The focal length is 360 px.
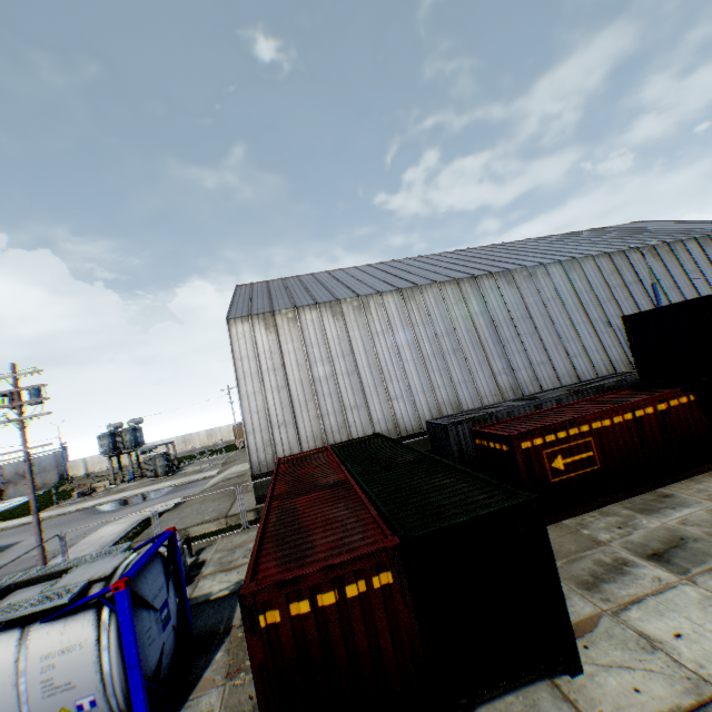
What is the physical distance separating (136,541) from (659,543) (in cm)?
2087

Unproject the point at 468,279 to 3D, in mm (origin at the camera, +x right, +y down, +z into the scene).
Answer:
(8098, -5465, 25531)

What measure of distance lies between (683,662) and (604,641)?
3.64 ft

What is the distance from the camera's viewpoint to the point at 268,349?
72.3 feet

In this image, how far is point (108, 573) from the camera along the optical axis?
24.2 ft

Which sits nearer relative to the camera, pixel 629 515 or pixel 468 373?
pixel 629 515

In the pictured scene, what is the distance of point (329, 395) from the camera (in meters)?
21.5

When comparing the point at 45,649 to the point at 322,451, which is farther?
the point at 322,451

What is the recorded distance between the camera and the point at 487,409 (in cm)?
1830

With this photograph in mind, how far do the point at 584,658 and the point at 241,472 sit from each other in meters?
27.9

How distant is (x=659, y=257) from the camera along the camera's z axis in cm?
2830

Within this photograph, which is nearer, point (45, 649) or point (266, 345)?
point (45, 649)

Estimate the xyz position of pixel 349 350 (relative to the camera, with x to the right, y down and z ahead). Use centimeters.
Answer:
(-39, -32, 2266)

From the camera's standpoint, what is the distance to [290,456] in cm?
1717

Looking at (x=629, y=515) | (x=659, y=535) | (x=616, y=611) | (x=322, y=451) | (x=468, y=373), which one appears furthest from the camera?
(x=468, y=373)

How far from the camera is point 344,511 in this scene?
26.9 ft

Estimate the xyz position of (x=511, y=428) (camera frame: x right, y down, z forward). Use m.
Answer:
(5.56, 2.61, 12.75)

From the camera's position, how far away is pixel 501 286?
1011 inches

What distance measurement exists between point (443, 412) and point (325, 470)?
442 inches

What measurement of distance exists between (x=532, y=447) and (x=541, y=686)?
6597 millimetres

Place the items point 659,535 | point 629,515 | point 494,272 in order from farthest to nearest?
point 494,272 → point 629,515 → point 659,535

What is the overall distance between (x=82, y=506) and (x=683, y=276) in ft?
184

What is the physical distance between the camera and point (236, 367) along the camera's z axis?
21438 millimetres
